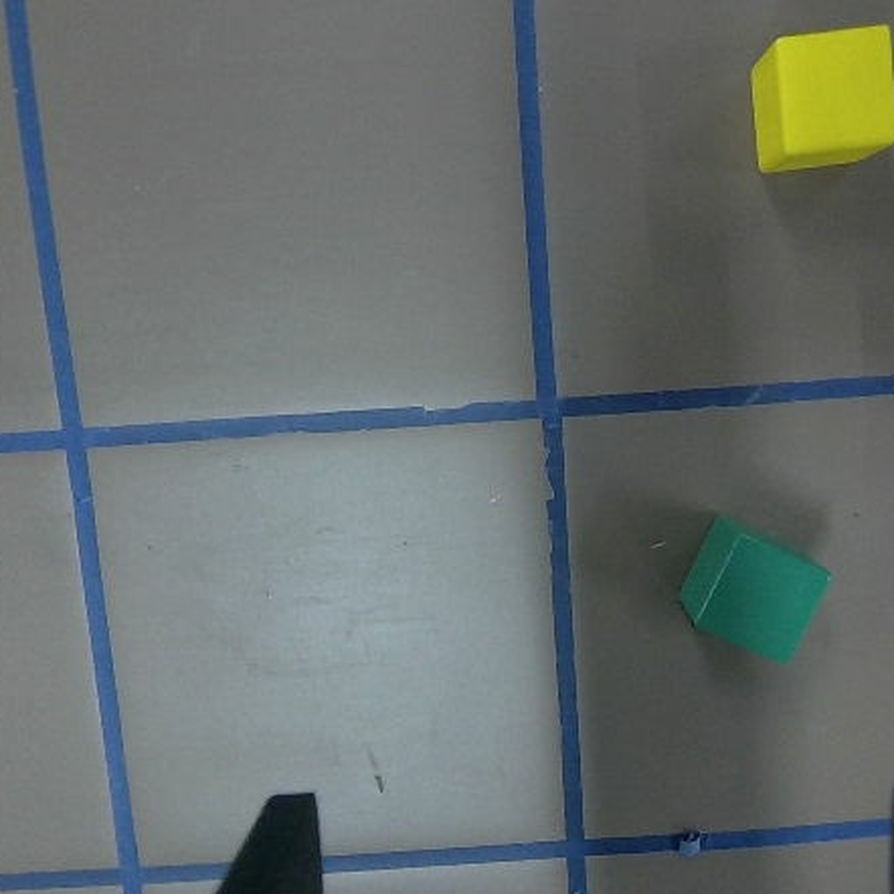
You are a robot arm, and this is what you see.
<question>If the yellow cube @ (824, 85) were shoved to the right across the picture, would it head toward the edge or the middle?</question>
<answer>the edge</answer>
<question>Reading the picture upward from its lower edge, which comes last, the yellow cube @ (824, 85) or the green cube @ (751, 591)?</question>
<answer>the yellow cube</answer>
